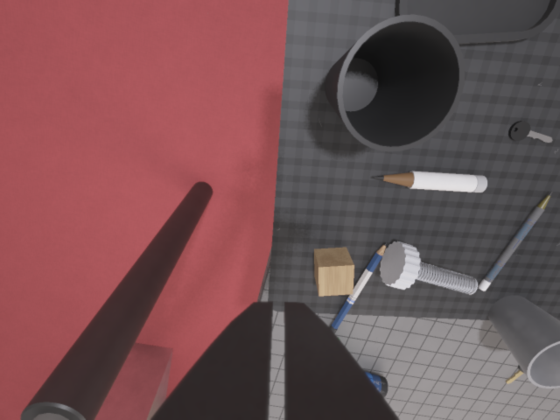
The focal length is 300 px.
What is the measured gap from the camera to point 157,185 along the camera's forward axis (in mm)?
1295

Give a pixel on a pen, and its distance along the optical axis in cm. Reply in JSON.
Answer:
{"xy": [514, 243], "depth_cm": 33.6}

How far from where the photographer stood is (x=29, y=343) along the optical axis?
5.319 ft

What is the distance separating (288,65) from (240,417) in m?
0.270

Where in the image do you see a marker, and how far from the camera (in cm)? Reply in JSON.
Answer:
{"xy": [437, 181], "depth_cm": 29.6}

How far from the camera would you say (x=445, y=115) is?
178 millimetres

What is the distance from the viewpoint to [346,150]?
0.981 feet

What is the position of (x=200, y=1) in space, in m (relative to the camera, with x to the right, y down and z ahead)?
(-0.270, -0.713, 1.041)

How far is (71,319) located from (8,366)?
0.534m

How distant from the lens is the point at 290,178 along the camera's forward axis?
309 millimetres

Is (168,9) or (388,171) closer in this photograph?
(388,171)

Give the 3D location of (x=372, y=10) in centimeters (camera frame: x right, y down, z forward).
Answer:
(7.7, -16.6, 25.3)

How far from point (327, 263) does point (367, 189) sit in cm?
8.7

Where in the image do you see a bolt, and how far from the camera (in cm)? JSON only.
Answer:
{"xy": [407, 267], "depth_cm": 30.1}

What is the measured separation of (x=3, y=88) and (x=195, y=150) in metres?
0.724

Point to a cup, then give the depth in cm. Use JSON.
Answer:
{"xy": [529, 338], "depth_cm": 31.9}

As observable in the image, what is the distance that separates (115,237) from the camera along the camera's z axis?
4.547ft

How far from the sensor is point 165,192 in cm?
130.8

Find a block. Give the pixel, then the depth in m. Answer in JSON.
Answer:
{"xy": [333, 271], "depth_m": 0.311}

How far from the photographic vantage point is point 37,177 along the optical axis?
1268mm

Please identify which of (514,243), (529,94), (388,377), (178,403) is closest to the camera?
(178,403)

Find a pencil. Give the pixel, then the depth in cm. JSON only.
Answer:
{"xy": [358, 288], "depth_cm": 35.4}
